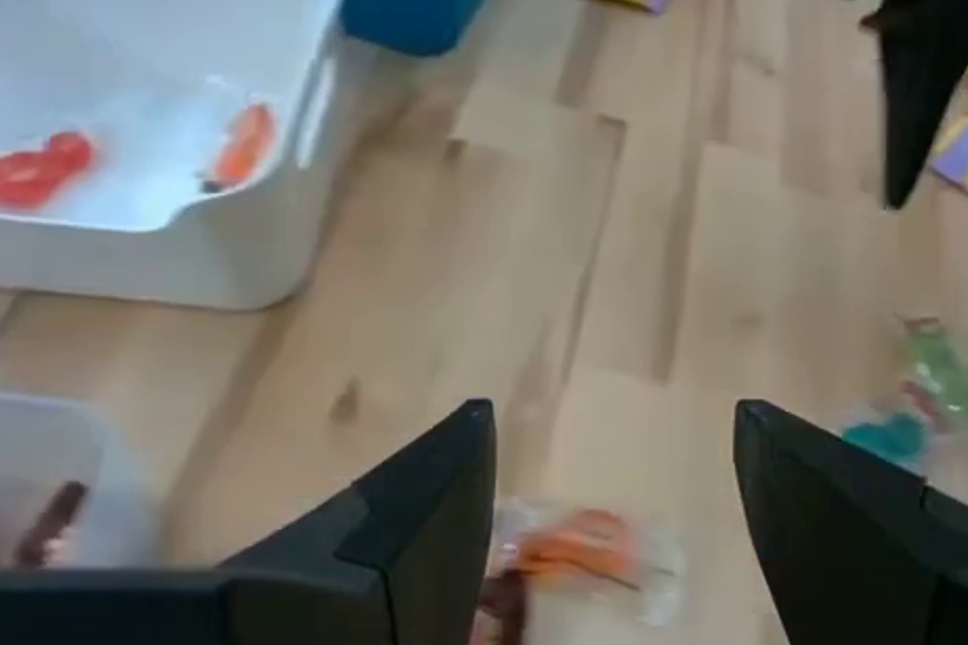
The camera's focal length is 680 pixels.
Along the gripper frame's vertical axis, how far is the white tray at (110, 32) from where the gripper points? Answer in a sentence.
The TCP, moving up or down in the tool frame to center on the white tray at (110, 32), needs to go 7.0 centimetres up.

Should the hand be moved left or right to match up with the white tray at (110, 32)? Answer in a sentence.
To center on the white tray at (110, 32), the arm must translate left.

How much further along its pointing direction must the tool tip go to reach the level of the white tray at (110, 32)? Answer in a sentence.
Ignoring sideways offset, the white tray at (110, 32) is ahead of the fingertips along the gripper's axis by 24.5 centimetres.

